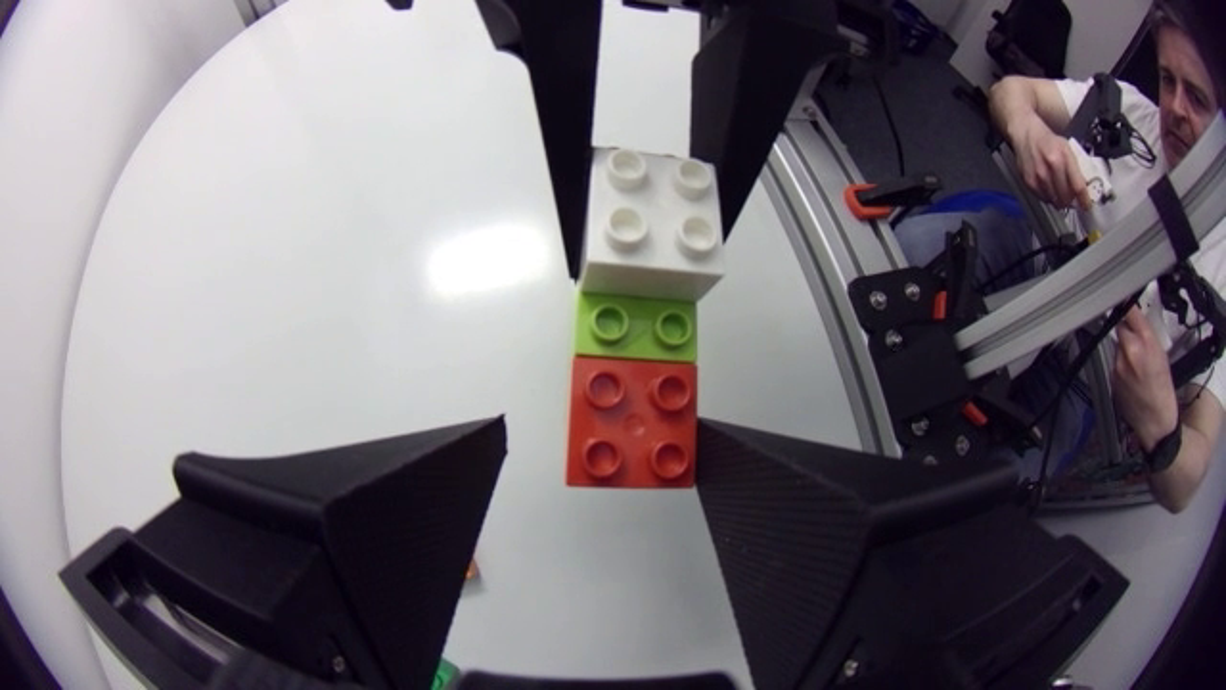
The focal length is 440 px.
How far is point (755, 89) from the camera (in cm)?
9.1
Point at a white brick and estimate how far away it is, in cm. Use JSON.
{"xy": [654, 246], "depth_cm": 9.3}
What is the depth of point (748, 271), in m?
0.304
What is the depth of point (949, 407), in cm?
21.6
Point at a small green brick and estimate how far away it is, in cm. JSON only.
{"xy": [627, 326], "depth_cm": 10.2}
